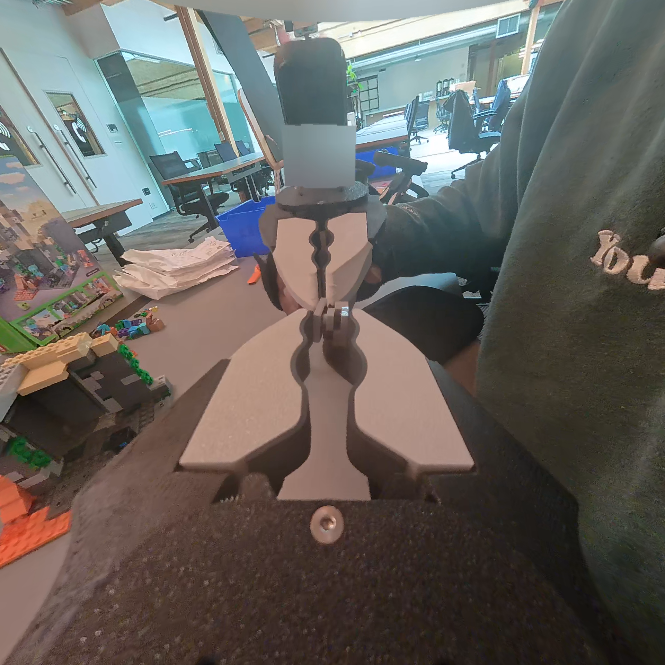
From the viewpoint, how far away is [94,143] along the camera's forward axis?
446.9 centimetres

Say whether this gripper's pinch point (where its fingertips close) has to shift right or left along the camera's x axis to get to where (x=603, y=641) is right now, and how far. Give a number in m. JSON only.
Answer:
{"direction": "right", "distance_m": 0.041}

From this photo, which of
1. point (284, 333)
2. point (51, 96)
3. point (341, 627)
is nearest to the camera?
point (341, 627)

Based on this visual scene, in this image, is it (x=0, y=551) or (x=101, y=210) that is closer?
(x=0, y=551)

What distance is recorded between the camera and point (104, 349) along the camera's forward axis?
272 millimetres

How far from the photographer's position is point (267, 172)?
442.1 centimetres

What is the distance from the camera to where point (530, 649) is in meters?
0.037

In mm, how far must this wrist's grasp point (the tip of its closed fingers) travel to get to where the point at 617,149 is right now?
173

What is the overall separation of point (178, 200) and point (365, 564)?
13.615ft

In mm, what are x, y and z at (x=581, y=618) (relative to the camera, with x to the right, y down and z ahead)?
(38, 44, 43)

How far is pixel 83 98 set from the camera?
14.051 ft

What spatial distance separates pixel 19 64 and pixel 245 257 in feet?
18.988

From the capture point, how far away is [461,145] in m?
3.322

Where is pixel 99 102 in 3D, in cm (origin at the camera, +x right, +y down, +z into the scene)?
(-374.3, -369.3, 447.6)

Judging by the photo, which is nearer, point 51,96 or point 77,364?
point 77,364

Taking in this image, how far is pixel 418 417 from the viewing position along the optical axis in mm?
74

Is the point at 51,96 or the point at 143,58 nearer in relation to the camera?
the point at 51,96

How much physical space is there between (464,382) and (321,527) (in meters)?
0.249

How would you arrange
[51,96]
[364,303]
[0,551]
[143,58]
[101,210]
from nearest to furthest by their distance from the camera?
[0,551], [364,303], [101,210], [51,96], [143,58]

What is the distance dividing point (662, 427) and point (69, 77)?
678.8cm

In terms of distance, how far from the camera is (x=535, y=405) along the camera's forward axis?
165 mm

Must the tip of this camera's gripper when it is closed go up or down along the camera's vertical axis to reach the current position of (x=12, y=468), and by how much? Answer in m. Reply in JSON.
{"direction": "down", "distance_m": 0.118}

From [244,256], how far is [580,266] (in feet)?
2.105

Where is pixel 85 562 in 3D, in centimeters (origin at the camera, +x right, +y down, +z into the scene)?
(-4.2, 3.9, 4.7)

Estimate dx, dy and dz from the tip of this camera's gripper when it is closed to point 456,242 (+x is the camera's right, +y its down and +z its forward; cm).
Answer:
(14.7, -9.6, 18.4)

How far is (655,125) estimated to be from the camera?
130 millimetres

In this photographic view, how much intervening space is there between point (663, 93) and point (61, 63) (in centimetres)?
674.5
